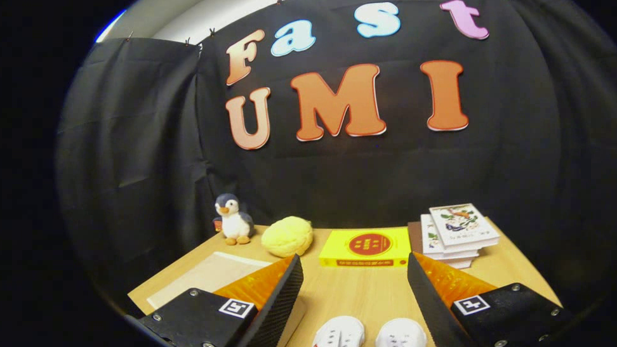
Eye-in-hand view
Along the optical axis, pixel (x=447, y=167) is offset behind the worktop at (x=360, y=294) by 267 millimetres.
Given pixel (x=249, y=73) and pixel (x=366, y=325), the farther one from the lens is pixel (x=249, y=73).
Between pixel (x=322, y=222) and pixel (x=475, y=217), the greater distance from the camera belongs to pixel (x=322, y=222).
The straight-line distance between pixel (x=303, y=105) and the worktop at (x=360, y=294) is 815 millimetres.
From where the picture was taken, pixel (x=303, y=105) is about 858 millimetres away.
